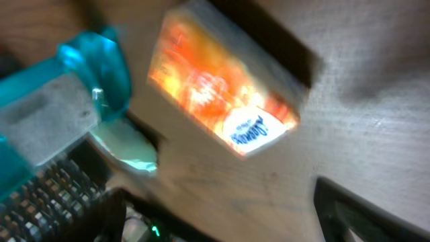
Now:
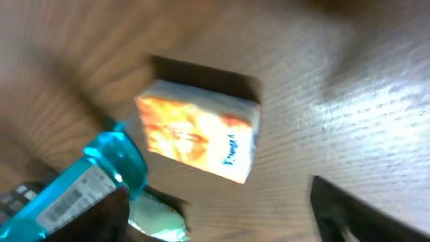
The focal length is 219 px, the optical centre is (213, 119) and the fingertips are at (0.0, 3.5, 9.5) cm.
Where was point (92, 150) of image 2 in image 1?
[72, 52]
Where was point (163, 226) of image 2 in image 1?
[135, 155]
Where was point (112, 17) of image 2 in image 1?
out of view
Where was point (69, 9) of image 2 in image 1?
out of view
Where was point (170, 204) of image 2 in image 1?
[146, 135]
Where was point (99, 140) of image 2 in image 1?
[84, 41]
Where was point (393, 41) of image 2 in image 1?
out of view
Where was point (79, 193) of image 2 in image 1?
[48, 100]
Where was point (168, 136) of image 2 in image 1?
[186, 76]
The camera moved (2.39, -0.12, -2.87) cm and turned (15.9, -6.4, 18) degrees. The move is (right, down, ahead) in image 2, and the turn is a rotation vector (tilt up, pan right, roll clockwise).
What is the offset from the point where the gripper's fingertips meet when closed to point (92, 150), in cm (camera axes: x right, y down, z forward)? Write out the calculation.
Same point in image 1: (72, 52)
Lens distortion: small
Corrected for the turn = (72, 52) rotated by (-15.9, 6.4, -18) degrees = (103, 155)
Shift in x = 103 - 92 = 11 px
Pixels from centre = 103 - 213 = -110 px
Depth = (focal length × move right - pixels from centre × move ahead) / shift = (219 × 2.39 - (-110) × (-2.87)) / 11 = (523.41 - 315.7) / 11 = 207.71 / 11 = 18.9 cm
Right of the camera = (x - centre x) × depth / focal length = (92 - 213) × 18.9 / 219 = -10.4 cm
Down from the camera = (y - centre y) × depth / focal length = (150 - 119) × 18.9 / 219 = 2.7 cm
Offset = (right, down, depth) - fingertips = (-10.4, 2.7, 18.9) - (0.0, 3.5, 9.5) = (-10.4, -0.8, 9.4) cm
Between the fingers? no
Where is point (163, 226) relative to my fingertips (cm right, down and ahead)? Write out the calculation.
Same point in image 1: (135, 155)
Lens distortion: small
Corrected for the turn = (135, 155) rotated by (-15.9, 6.4, -18) degrees = (181, 240)
Shift in x = 181 - 163 = 18 px
Pixels from centre = 181 - 213 = -32 px
Depth = (focal length × move right - pixels from centre × move ahead) / shift = (219 × 2.39 - (-32) × (-2.87)) / 18 = (523.41 - 91.84) / 18 = 431.57 / 18 = 24.0 cm
Right of the camera = (x - centre x) × depth / focal length = (163 - 213) × 24.0 / 219 = -5.5 cm
Down from the camera = (y - centre y) × depth / focal length = (226 - 119) × 24.0 / 219 = 11.7 cm
Offset = (right, down, depth) - fingertips = (-5.5, 11.7, 24.0) - (0.0, 3.5, 9.5) = (-5.5, 8.2, 14.5) cm
Between the fingers? no
